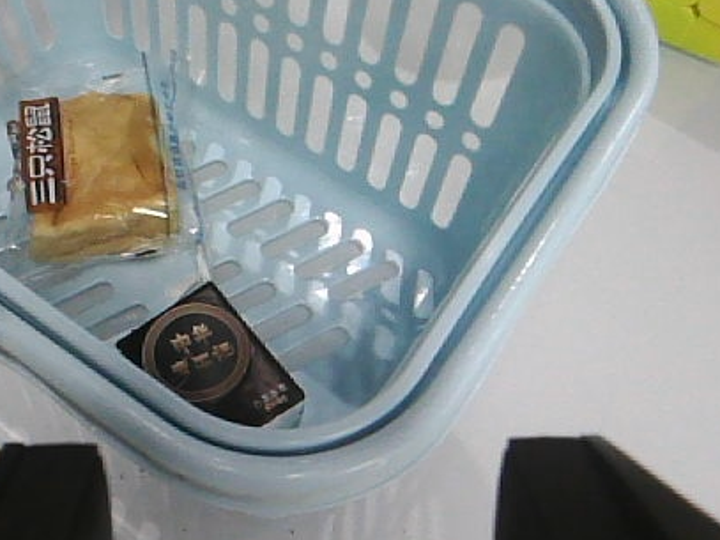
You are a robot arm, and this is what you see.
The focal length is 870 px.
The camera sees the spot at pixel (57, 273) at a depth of 42.5cm.
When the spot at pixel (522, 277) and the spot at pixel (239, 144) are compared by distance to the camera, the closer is the spot at pixel (522, 277).
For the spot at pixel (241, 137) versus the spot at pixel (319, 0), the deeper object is the spot at pixel (241, 137).
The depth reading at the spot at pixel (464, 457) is 41.3cm.
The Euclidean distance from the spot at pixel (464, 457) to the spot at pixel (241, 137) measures 20.5cm.
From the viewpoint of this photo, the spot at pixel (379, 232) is 45.7cm away.
